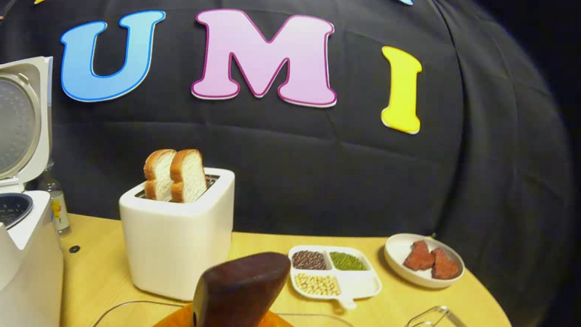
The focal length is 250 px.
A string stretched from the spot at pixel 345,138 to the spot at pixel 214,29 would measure 46.7 cm.
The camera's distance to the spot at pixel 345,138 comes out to 63.7 cm.
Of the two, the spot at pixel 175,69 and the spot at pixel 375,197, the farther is the spot at pixel 375,197.
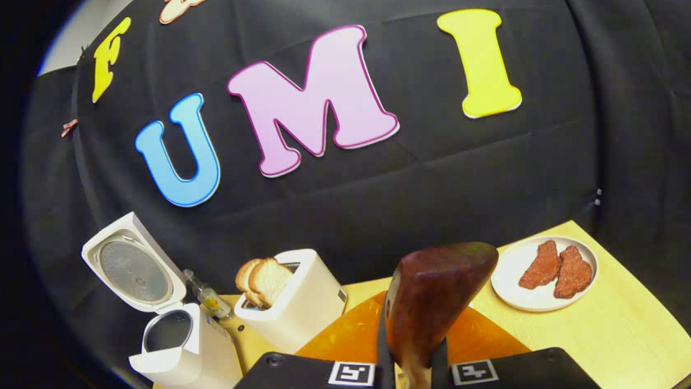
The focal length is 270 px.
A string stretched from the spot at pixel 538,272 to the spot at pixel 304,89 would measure 65.1 cm.
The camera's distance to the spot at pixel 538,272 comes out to 35.3 cm.
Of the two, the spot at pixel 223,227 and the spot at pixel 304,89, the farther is the spot at pixel 223,227.
